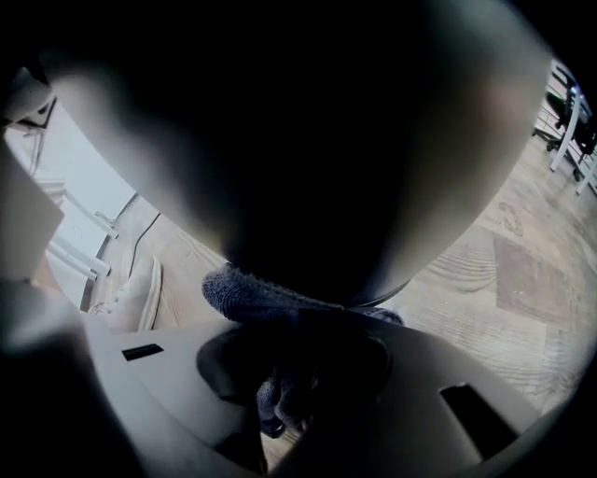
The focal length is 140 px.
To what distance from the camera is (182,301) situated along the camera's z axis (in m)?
0.17

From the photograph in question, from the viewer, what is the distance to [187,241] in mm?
253

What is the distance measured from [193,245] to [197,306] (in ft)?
0.42

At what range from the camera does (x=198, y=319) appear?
0.15 meters

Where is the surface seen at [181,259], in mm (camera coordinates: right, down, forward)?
(-225, 44, 229)

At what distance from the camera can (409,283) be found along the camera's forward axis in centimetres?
11.2

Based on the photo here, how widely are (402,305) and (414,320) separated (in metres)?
0.02

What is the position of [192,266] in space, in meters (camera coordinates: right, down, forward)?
(-0.178, 0.051, 0.208)

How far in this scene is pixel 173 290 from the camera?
0.19 metres

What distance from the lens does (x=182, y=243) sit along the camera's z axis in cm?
25.5

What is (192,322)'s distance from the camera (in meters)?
0.15

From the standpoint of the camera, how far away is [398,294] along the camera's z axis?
0.363 ft

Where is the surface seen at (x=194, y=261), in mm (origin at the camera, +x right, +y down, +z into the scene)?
(-178, 44, 213)

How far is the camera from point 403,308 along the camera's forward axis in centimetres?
10.2
